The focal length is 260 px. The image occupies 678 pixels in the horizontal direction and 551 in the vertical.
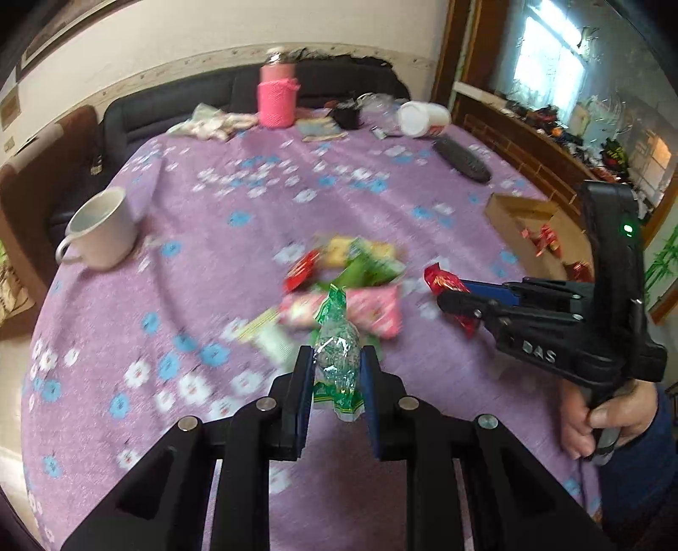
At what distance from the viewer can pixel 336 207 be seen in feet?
0.986

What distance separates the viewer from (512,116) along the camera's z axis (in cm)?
80.7

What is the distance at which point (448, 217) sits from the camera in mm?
316

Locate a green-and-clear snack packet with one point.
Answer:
(337, 352)

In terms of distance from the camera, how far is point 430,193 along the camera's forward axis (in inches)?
13.78

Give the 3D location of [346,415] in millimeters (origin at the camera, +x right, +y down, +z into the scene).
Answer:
(4, 61, 111)

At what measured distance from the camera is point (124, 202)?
20.2 cm

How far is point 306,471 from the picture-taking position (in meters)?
0.136

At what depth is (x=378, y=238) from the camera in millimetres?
273

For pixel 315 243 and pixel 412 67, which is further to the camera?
pixel 412 67

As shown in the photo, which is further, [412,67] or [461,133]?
[412,67]

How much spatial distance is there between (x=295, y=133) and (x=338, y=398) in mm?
495

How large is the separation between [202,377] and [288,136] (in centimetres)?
45.1

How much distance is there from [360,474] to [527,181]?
0.638m

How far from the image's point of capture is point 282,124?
46.8 cm

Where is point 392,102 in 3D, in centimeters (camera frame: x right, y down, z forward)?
(12.8, -42.5, 48.9)

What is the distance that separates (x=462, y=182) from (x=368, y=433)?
16.54 inches

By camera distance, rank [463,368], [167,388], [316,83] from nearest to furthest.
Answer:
1. [167,388]
2. [463,368]
3. [316,83]
